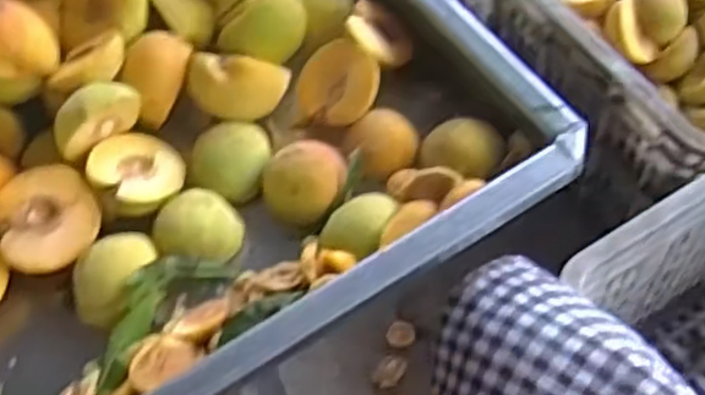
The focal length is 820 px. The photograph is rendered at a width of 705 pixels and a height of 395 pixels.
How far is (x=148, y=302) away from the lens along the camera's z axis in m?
0.514

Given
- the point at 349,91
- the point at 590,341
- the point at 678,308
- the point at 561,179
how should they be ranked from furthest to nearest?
the point at 678,308
the point at 349,91
the point at 561,179
the point at 590,341

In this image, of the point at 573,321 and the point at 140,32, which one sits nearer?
the point at 573,321

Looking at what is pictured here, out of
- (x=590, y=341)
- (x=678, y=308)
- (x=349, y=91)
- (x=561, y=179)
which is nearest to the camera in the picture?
(x=590, y=341)

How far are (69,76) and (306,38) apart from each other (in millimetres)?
172

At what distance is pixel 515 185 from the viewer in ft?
1.650

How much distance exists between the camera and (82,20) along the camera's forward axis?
608 mm

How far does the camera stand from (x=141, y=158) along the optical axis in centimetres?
56.4

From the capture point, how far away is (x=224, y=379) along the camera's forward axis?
45.2 centimetres

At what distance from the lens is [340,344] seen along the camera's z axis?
3.074ft

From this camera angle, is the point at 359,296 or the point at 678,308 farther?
the point at 678,308

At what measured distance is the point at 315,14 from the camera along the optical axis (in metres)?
0.624

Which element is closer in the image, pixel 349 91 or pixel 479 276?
pixel 479 276

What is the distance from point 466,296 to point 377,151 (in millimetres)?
116

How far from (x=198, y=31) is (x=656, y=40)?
462 mm

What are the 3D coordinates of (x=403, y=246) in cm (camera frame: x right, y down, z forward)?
(3.0, 2.9, 48.4)

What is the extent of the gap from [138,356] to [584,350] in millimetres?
258

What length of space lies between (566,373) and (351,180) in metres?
0.191

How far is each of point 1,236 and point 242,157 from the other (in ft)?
0.546

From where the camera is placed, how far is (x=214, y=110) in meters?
0.576

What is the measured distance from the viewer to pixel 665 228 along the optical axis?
69.8 cm

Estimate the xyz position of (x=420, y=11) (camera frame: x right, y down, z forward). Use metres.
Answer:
(0.049, -0.134, 0.596)

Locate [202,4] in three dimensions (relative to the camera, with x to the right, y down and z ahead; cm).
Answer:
(-11.0, -14.2, 60.6)
